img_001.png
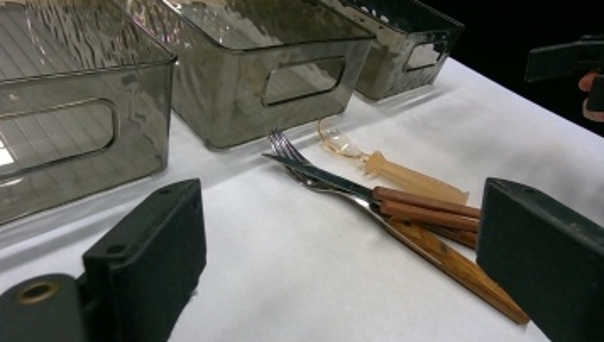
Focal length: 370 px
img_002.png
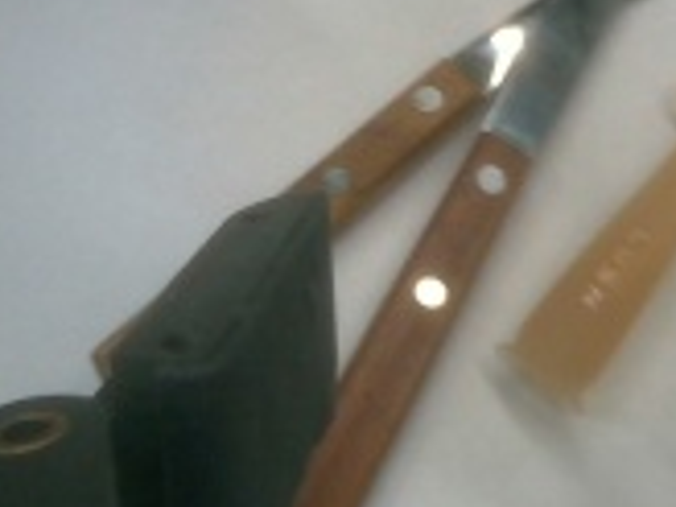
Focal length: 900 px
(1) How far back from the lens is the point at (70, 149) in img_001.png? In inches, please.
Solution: around 8.0 inches
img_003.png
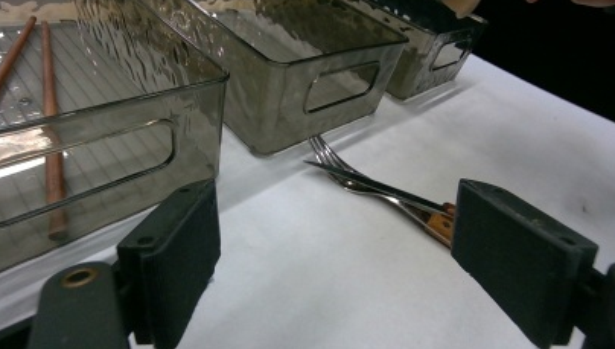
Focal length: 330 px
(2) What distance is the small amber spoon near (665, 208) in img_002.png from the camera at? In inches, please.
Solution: around 6.9 inches
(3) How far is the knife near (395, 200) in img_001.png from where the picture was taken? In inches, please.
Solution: around 9.1 inches
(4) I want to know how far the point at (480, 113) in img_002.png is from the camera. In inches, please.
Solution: around 8.0 inches
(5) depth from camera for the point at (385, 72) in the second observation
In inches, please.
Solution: around 8.4 inches
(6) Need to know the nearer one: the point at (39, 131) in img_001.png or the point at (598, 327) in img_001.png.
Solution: the point at (598, 327) in img_001.png
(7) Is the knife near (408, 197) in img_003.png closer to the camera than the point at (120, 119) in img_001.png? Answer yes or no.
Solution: no
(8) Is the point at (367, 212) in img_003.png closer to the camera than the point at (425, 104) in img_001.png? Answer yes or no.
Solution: yes
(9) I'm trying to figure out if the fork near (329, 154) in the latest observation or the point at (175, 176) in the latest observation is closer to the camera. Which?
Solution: the point at (175, 176) in the latest observation
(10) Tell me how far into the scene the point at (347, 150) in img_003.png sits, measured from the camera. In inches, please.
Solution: around 11.0 inches
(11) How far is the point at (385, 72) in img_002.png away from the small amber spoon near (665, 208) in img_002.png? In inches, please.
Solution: around 3.0 inches
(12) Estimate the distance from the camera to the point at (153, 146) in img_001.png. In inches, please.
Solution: around 8.4 inches
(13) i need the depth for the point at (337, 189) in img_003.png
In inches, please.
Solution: around 9.6 inches
